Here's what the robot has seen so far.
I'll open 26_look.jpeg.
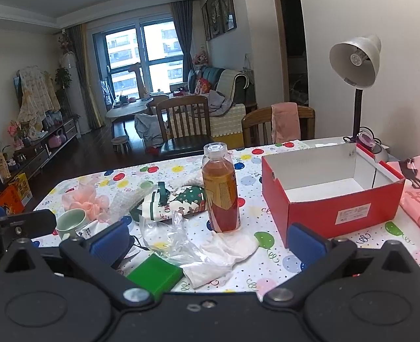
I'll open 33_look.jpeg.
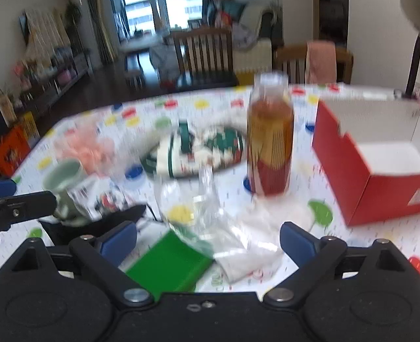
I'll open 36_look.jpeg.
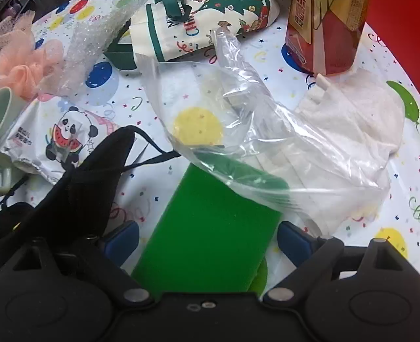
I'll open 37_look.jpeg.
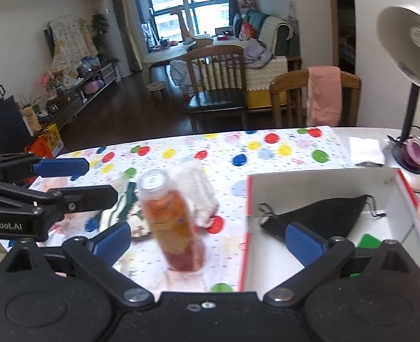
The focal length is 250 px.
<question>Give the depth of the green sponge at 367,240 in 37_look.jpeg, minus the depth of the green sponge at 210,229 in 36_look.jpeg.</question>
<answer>0.18 m</answer>
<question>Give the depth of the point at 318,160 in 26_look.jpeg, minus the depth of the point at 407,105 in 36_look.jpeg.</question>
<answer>0.39 m</answer>
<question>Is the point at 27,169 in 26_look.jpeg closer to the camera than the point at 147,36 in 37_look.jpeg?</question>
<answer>yes</answer>
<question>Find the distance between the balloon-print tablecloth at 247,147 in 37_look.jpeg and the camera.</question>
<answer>0.62 m</answer>
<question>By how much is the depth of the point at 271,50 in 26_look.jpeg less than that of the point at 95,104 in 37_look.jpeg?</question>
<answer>1.45 m</answer>
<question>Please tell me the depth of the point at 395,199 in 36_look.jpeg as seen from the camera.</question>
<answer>0.15 m</answer>
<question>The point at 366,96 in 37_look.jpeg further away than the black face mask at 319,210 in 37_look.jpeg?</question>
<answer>yes</answer>
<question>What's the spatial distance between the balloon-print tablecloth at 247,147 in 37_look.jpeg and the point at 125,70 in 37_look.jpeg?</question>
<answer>4.39 m</answer>
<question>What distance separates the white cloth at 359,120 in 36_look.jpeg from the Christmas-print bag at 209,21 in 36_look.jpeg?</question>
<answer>0.16 m</answer>
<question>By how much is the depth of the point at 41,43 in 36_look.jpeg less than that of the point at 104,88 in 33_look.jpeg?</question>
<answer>2.68 m</answer>
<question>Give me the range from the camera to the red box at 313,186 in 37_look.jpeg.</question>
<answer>0.37 m</answer>
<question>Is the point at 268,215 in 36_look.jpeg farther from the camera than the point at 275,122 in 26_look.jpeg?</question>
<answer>no</answer>
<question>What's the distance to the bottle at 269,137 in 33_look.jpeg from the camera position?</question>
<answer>0.30 m</answer>
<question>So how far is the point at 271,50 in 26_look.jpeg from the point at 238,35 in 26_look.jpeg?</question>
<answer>0.47 m</answer>
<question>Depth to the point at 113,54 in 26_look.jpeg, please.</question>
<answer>4.22 m</answer>
